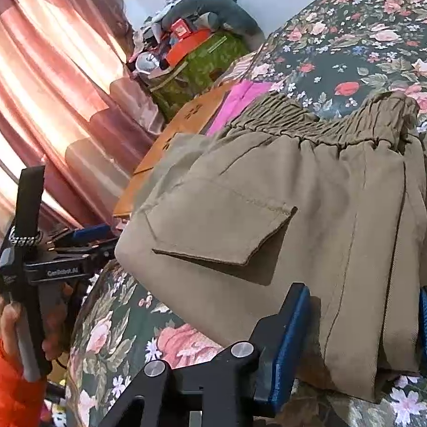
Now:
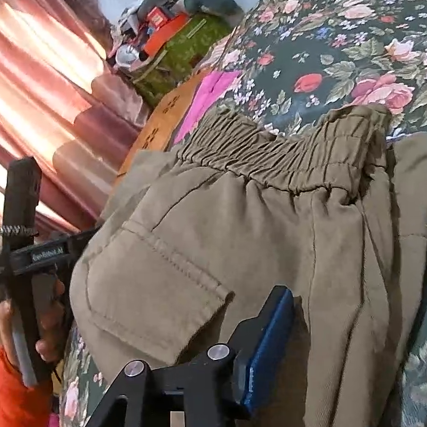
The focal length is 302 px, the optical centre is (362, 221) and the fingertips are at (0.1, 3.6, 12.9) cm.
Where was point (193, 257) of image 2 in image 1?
[258, 190]
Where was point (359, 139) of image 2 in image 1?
[397, 113]
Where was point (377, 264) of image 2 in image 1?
[417, 187]
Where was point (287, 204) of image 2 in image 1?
[337, 155]
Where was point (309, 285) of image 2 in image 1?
[361, 196]
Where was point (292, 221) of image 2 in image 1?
[342, 165]
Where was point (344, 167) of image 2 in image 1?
[388, 128]
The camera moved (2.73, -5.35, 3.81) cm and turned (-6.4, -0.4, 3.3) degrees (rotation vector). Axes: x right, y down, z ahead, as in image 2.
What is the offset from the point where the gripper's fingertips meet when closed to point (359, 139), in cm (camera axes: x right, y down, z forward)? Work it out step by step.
In image 1: (397, 113)
Lens distortion: too large to triangulate
Estimated depth ≈ 14.8 cm
Right of the camera ≈ -0.2 cm
Down from the camera ≈ -4.2 cm
From the fingertips = (right, down, depth) − fingertips = (-0.2, -4.2, 14.8) − (0.1, 3.6, 12.9) = (-0.3, -7.8, 1.9) cm
Between the fingers? no
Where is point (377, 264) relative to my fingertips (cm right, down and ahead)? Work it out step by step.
In image 1: (417, 187)
Lens distortion: small
Corrected for the turn = (417, 187) rotated by (6.4, 0.4, -3.3) degrees = (417, 149)
Disparity in y = 149 − 264 = -115 px
Pixels from centre = 149 − 221 = -72 px
Depth = (focal length × move down − pixels from centre × move ahead) / disparity = (302 × (-5.35) − (-72) × 3.81) / (-115) = (-1615.7 − (-274.32)) / (-115) = -1341.38 / (-115) = 11.7 cm
Right of the camera = (x − centre x) × depth / focal length = (377 − 362) × 11.7 / 302 = 0.6 cm
Down from the camera = (y − centre y) × depth / focal length = (264 − 221) × 11.7 / 302 = 1.7 cm
From the fingertips = (right, down, depth) − fingertips = (0.6, 1.7, 11.7) − (0.1, 3.6, 12.9) = (0.5, -1.9, -1.2) cm
Between the fingers? no
